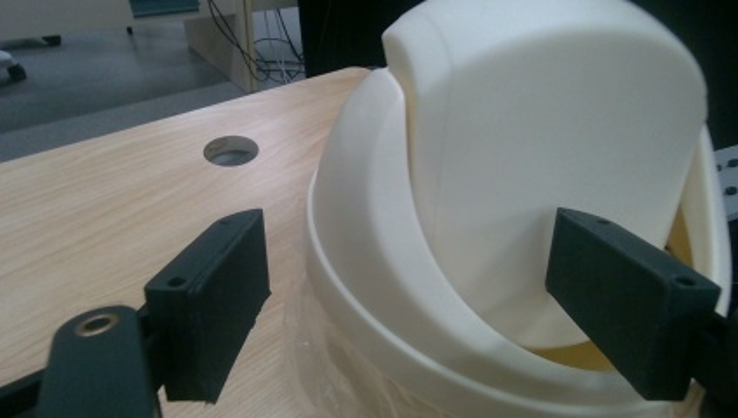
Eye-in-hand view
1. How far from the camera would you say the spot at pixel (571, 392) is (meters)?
around 0.083 meters
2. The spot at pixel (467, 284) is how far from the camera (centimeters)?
around 10.7 centimeters
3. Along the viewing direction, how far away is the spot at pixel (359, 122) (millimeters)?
around 98 millimeters
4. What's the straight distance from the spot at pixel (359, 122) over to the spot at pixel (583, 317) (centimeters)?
around 6.9 centimeters
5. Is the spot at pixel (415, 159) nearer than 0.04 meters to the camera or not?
nope
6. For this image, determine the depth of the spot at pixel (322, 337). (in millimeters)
around 122 millimeters
